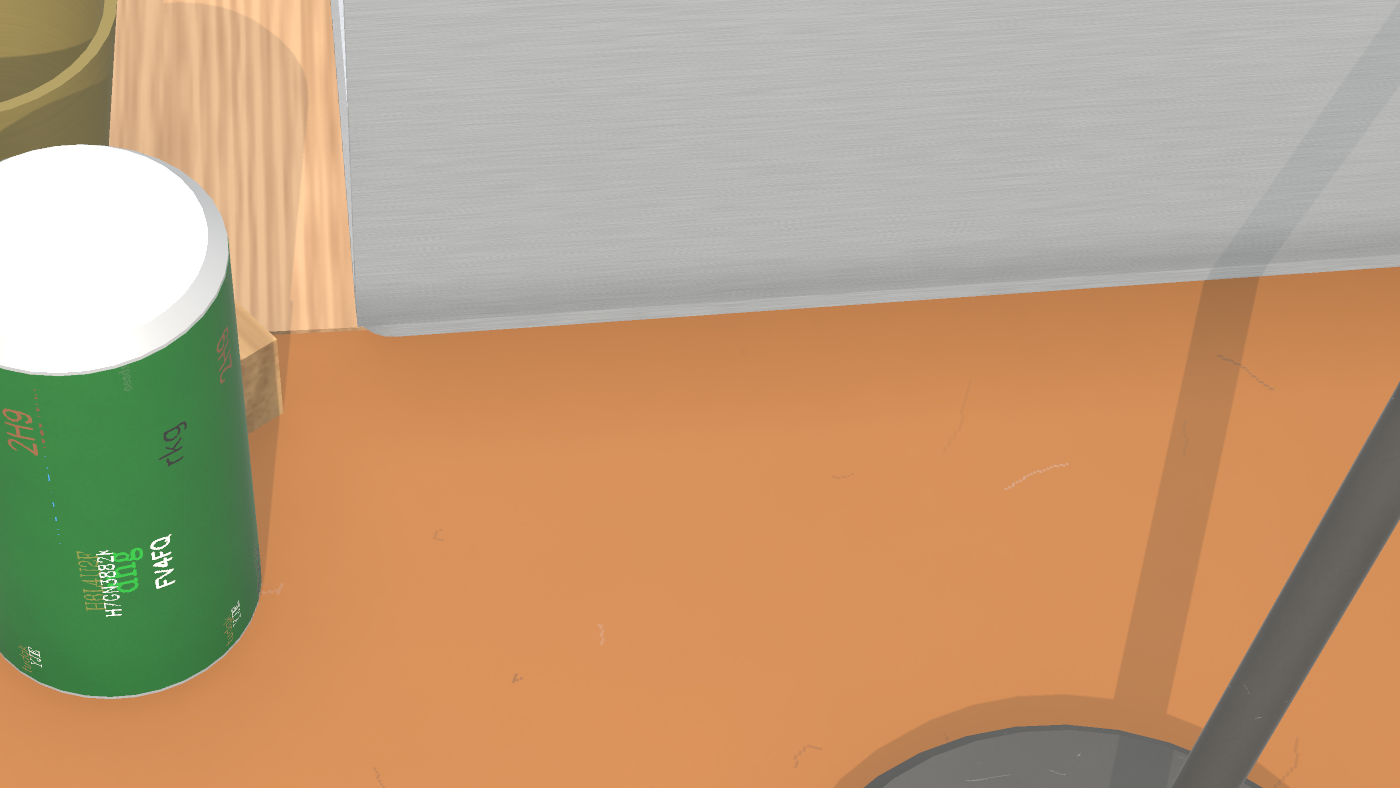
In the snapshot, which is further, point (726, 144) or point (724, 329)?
point (724, 329)

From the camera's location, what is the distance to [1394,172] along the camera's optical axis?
823 millimetres

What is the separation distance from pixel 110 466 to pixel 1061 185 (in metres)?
0.237

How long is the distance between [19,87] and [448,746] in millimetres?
216

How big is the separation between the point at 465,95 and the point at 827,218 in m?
0.126

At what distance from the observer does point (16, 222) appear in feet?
2.352

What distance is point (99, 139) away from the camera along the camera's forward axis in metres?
0.831

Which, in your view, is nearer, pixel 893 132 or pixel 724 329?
pixel 893 132

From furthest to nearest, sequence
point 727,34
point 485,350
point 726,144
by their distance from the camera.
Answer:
point 485,350, point 726,144, point 727,34

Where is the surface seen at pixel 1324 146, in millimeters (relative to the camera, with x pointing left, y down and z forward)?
(-147, -58, 800)

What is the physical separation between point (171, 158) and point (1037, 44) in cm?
27.6

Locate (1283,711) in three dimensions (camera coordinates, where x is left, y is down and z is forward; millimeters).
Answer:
(-111, 61, 647)

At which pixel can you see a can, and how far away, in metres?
[119, 426], 0.711 metres

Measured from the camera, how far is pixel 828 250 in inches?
32.85

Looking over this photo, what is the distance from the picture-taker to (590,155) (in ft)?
2.487

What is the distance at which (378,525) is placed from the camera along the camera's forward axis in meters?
0.823

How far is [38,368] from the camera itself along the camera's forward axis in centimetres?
69.5

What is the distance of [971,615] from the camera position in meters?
0.811
